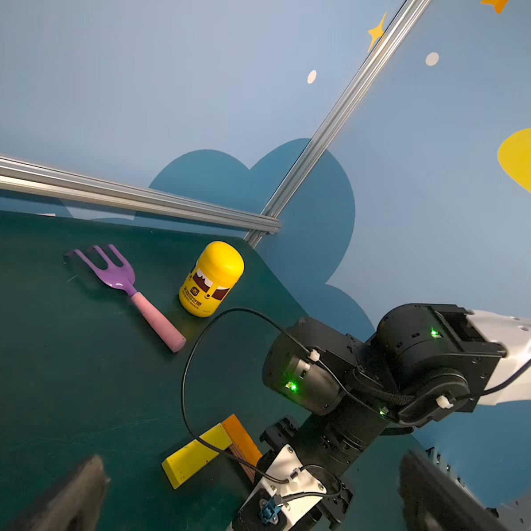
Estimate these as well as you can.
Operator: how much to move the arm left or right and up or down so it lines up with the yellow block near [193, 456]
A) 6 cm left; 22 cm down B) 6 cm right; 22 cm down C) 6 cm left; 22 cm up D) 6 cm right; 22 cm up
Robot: A) 6 cm left; 22 cm down
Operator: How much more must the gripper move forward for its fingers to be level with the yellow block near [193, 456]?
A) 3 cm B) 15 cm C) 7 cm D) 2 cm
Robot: B) 15 cm
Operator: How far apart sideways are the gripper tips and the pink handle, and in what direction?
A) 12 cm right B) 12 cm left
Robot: B) 12 cm left
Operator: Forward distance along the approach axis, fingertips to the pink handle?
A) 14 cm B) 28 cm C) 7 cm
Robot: B) 28 cm
